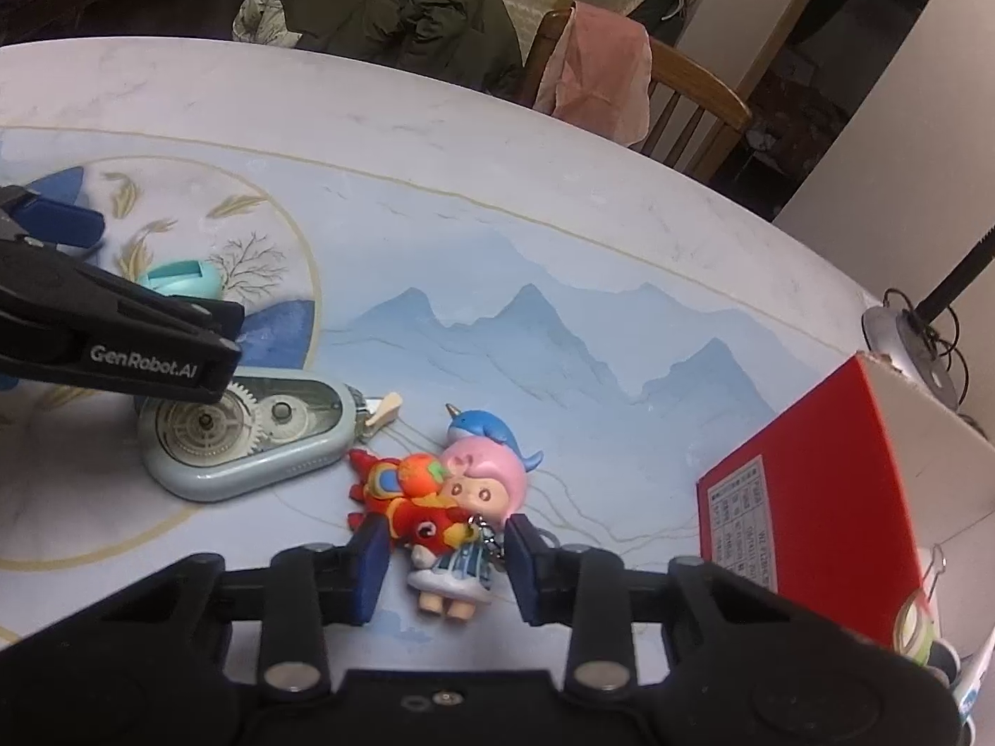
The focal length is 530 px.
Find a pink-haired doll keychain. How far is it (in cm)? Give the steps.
Position in the image: (486, 477)
Endpoints: (445, 614), (492, 440)
Apparent span = sqrt((492 - 445)**2 + (614 - 440)**2) = 180 px
Actual span ~ 6.3 cm
Distance from the camera = focal length * actual span / apparent span = 530 * 6.3 / 180 = 18.6 cm
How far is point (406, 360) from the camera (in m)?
0.23
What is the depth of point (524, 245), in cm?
29.8
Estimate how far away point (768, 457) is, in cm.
19.0
